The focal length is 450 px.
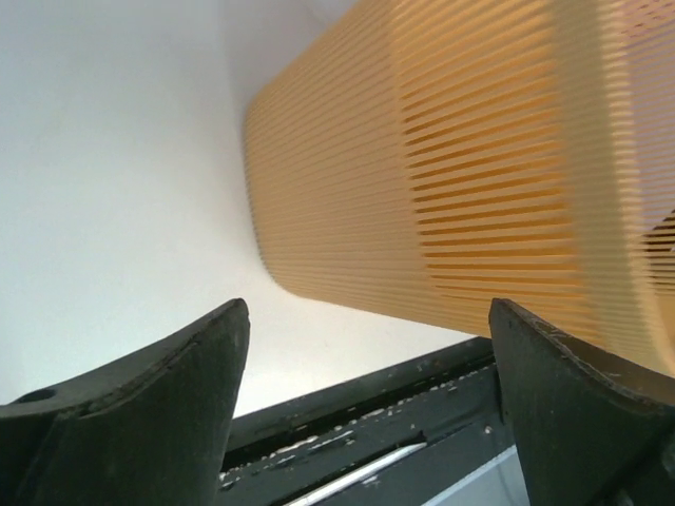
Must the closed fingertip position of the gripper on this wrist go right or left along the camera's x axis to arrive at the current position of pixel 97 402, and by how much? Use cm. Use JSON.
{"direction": "left", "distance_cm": 4.8}

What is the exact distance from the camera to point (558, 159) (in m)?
0.149

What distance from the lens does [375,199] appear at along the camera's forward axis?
23.6cm

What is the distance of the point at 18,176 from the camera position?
29.3 centimetres

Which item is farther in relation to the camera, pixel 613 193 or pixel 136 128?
pixel 136 128

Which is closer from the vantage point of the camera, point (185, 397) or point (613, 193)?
point (185, 397)

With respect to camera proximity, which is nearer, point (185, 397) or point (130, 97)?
point (185, 397)

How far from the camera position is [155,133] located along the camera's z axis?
1.115 ft

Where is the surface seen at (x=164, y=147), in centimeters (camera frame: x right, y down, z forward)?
(-12.6, -7.8, 34.3)

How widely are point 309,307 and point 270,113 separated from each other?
0.561 feet

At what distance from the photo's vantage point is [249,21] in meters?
0.386

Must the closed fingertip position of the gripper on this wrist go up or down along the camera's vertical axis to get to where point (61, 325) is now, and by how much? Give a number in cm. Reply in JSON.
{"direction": "down", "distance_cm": 2.8}

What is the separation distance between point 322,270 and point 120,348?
0.489 ft

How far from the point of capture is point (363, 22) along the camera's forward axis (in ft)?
0.742

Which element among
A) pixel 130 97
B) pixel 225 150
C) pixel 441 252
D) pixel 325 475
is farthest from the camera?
pixel 325 475

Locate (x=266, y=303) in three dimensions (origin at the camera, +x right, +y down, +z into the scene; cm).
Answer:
(-5.9, 4.2, 38.7)

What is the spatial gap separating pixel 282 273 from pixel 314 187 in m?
0.105

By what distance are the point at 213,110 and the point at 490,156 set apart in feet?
0.852

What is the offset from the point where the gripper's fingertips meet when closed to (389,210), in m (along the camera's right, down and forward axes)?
(0.016, -0.040, 0.079)

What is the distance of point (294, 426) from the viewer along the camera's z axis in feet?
1.320

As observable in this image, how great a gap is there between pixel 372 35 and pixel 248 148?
181 millimetres

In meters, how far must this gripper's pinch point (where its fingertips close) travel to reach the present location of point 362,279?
0.124

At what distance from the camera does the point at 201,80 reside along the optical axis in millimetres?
361

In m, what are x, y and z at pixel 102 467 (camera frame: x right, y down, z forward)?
(-0.035, 0.032, 0.071)

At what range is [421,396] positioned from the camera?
0.489 m

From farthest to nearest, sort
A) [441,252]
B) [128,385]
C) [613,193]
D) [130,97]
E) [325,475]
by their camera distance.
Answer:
[325,475] > [130,97] > [441,252] > [613,193] > [128,385]

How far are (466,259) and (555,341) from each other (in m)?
0.097
